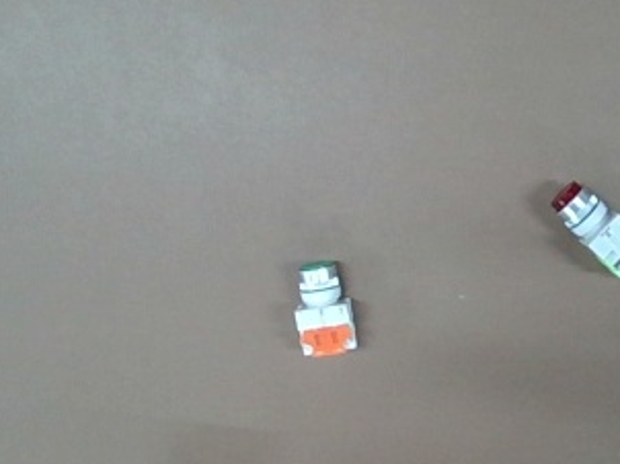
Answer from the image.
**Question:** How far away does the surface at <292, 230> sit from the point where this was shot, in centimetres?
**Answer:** 57.2cm

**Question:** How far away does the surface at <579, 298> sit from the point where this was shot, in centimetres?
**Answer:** 55.2cm

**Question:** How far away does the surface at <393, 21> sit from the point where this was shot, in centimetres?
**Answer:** 54.9cm

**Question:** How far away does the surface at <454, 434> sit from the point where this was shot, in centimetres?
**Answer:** 57.3cm

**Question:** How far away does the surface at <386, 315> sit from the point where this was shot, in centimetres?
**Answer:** 57.0cm

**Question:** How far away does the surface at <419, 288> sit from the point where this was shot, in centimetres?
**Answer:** 56.5cm

